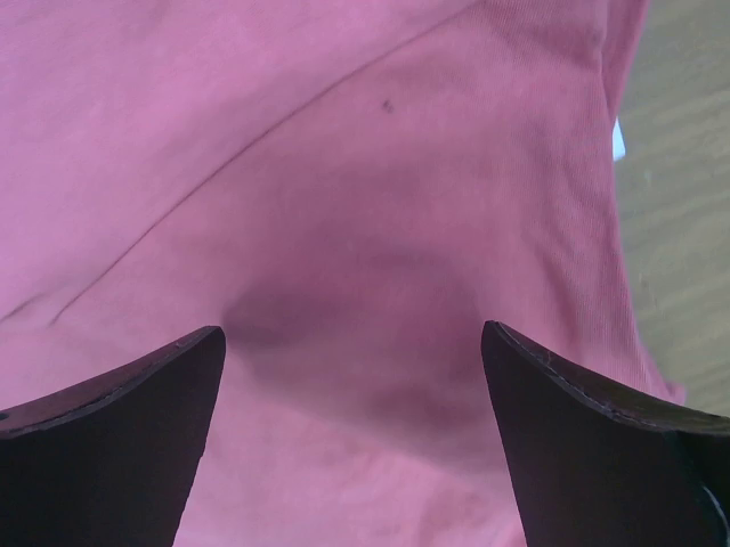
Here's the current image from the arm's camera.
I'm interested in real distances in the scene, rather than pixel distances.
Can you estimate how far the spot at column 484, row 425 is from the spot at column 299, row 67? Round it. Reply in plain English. 0.15 m
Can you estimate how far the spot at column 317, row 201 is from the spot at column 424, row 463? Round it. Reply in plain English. 0.12 m
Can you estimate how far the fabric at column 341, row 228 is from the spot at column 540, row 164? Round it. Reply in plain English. 0.08 m
